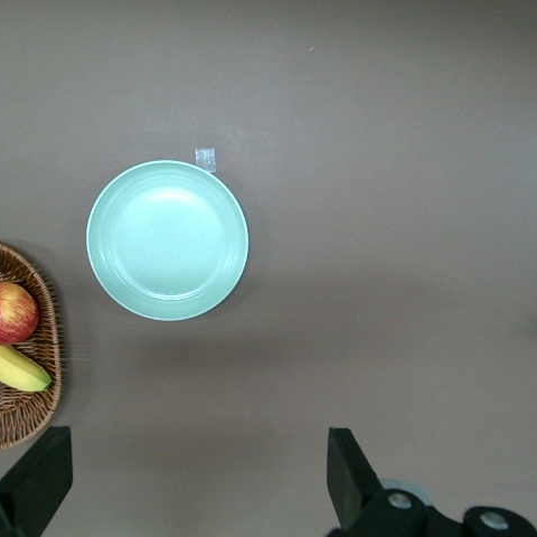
From the gripper's perspective, how far above or below its aim is the plate @ (166, 234)?

3.0in up

I'd like the distance from the camera to the plate @ (166, 234).

21.8in

If the gripper were to line up with the plate @ (166, 234), would it shift left or right?

left

